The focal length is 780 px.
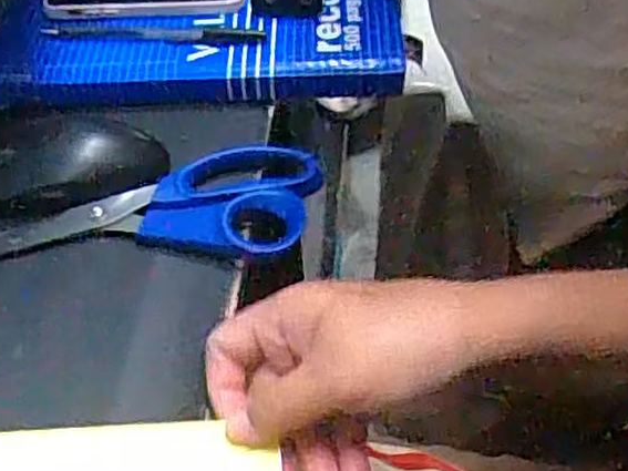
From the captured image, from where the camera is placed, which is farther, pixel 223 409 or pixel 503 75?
pixel 503 75

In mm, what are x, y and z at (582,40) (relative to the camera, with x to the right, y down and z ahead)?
(128, -96, 395)

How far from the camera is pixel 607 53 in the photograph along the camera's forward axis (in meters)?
0.392

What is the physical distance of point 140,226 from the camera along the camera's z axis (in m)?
0.424

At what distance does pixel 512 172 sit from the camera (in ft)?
1.596

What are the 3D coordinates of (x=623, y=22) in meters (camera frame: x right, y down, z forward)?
(0.141, -0.099, 0.376)

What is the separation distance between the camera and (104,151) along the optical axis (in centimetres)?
44.8

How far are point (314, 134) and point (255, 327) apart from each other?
0.197m

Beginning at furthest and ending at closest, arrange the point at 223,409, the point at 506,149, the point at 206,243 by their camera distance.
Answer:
1. the point at 506,149
2. the point at 206,243
3. the point at 223,409

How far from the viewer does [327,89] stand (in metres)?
0.494

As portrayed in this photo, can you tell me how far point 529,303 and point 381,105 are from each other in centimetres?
20.2

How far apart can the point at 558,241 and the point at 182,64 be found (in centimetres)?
26.4

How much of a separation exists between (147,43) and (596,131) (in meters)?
0.281

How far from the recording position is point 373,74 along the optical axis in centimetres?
49.2

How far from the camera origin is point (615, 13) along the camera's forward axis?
1.231 feet

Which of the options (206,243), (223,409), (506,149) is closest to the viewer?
(223,409)

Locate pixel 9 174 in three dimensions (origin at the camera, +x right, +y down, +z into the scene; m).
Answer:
(-0.184, -0.037, 0.447)

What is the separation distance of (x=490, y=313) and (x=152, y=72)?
28.0cm

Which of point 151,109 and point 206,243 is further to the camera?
point 151,109

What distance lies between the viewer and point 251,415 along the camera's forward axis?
1.071ft

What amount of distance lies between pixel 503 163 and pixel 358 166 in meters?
0.088

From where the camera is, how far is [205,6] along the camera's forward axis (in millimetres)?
524

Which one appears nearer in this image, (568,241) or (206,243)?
(206,243)
